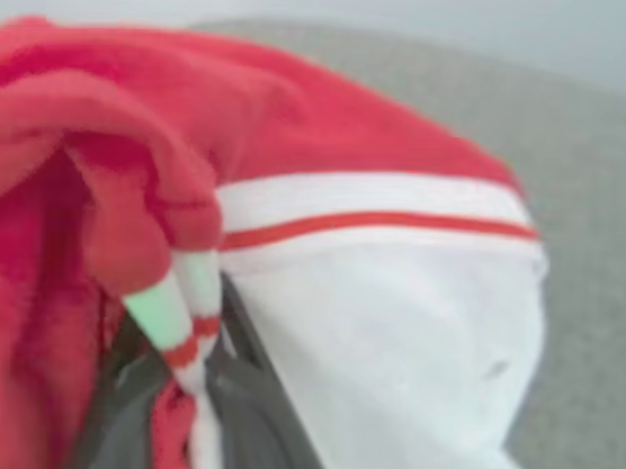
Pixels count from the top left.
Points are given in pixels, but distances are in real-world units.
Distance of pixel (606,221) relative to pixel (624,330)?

4.4 cm

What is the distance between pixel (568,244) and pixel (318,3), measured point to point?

25.6 cm

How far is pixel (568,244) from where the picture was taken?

23.2 cm

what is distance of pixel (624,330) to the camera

21.6 cm

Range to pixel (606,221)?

23.8 cm

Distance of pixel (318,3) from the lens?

40.1 cm

